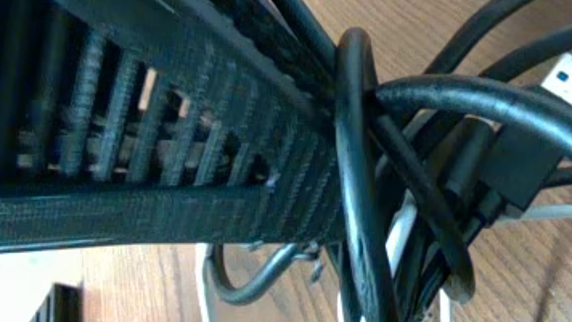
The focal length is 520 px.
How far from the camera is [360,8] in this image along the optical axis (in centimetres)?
30.3

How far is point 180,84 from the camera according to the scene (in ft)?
0.238

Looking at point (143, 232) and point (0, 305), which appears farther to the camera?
point (0, 305)

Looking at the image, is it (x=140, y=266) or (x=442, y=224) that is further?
(x=140, y=266)

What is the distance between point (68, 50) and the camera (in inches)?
2.77

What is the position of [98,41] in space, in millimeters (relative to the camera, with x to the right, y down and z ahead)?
(-22, -14, 69)

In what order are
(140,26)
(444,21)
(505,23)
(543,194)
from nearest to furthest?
(140,26), (543,194), (505,23), (444,21)

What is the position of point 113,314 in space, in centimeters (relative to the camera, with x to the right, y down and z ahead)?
(-12.7, 11.5, 40.5)

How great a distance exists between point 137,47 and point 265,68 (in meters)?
0.018

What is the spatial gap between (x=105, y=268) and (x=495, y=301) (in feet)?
1.208

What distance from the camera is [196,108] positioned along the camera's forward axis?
0.247 ft

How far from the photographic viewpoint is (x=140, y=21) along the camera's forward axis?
2.72 inches

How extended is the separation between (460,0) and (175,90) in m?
0.199

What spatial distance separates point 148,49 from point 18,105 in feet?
0.063

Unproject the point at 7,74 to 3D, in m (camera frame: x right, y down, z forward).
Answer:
(-0.034, -0.010, 0.072)

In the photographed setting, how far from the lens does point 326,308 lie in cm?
22.3

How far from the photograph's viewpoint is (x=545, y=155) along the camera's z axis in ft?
0.303

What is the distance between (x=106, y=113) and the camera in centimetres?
7.5

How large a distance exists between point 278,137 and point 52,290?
1.501 ft

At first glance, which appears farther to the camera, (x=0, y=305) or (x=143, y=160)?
(x=0, y=305)

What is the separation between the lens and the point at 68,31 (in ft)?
0.227

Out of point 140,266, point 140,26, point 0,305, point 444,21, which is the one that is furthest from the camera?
point 0,305

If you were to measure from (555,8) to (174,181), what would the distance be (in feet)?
0.569
